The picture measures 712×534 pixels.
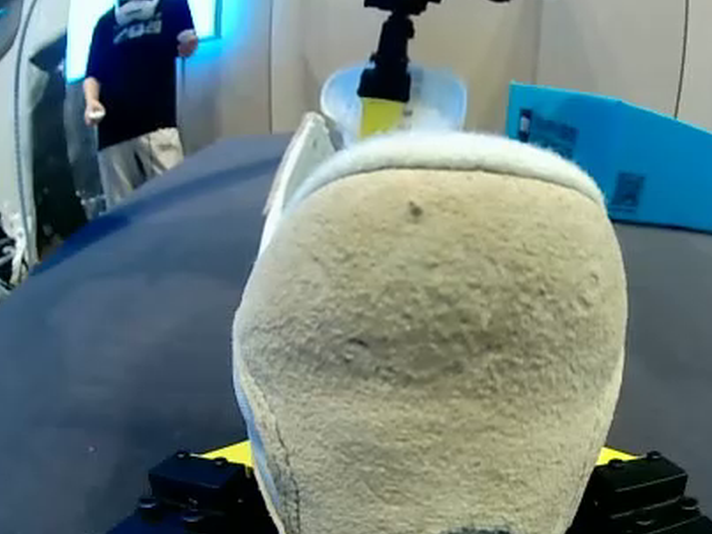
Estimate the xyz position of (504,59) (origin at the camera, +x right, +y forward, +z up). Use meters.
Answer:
(0.665, 1.499, 1.029)

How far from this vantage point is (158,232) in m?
0.354

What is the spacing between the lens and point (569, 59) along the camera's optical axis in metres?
1.443

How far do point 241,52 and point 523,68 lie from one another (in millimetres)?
1465

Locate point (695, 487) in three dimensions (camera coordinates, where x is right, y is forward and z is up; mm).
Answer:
(142, 87, -93)

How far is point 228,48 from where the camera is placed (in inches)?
66.72

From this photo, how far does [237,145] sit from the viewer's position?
769 millimetres

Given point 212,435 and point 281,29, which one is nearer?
point 212,435

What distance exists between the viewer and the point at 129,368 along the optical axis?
180 mm

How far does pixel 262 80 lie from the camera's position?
178.9cm

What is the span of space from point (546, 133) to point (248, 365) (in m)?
0.541

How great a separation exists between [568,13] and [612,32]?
24.7 centimetres

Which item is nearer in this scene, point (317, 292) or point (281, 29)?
point (317, 292)

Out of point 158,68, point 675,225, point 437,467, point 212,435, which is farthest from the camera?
point 158,68

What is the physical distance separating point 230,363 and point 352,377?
14.9 centimetres

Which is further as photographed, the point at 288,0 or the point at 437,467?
the point at 288,0

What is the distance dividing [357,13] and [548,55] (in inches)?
37.79

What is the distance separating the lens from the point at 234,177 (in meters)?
0.513

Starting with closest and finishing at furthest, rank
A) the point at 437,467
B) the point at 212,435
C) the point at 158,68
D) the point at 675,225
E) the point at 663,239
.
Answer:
the point at 437,467 → the point at 212,435 → the point at 663,239 → the point at 675,225 → the point at 158,68

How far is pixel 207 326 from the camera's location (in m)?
0.212

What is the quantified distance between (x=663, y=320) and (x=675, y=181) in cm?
26.0

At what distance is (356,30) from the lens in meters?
1.481

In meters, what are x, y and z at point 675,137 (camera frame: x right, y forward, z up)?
(0.357, 0.293, 0.166)
